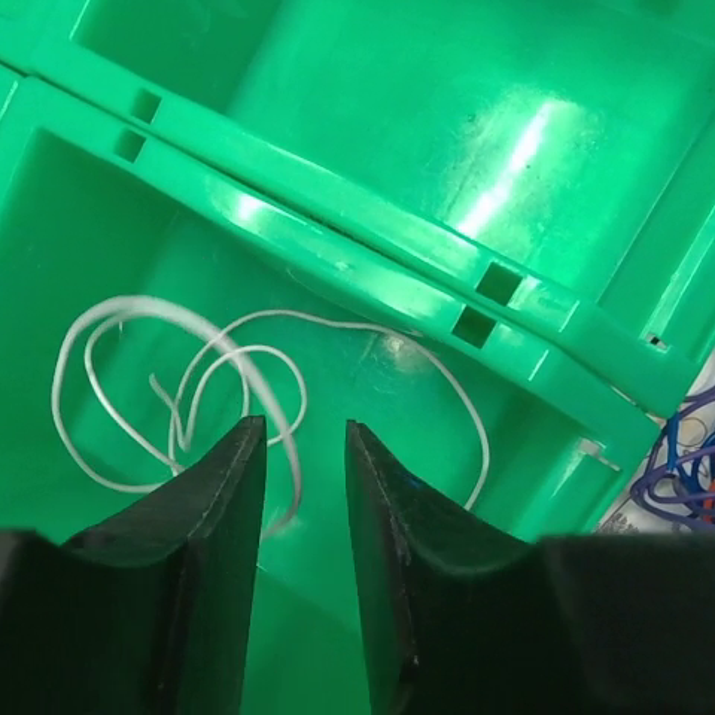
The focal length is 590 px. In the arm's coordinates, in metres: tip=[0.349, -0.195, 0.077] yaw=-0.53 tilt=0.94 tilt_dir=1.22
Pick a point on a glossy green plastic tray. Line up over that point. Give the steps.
Glossy green plastic tray: pixel (592, 148)
Spot straight below the gripper: (342, 421)
Offset right in the image ≈ 0.080 m
Offset up in the image ≈ 0.086 m
Image right, in the arm's axes = (cos(yaw), sin(yaw)) = (cos(-0.53), sin(-0.53)) = (0.863, -0.506)
Image up, in the arm's axes = (-sin(yaw), cos(yaw)) = (0.506, 0.863)
Move = offset right · image right + offset up · image up = 0.080 · (0.863, -0.506) + 0.086 · (0.506, 0.863) = (0.113, 0.034) m
New position = tip + move = (0.349, -0.195) + (0.113, 0.034) = (0.462, -0.161) m
Distance to move = √(0.113² + 0.034²) = 0.118 m
Lined up to begin with (within 0.02 m)? 0.118 ≥ 0.02, so no
